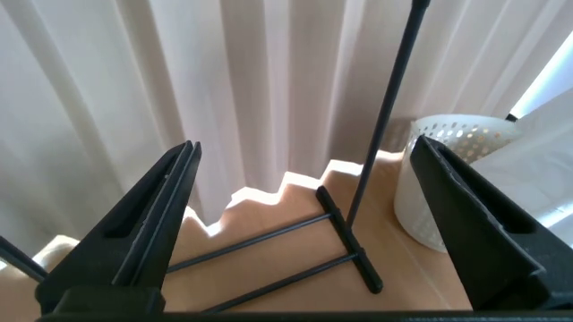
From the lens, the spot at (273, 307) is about 33.3 inches away.
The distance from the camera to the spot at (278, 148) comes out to 37.2 inches.
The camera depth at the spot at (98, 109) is 24.9 inches.
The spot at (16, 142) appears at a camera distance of 25.2 inches.
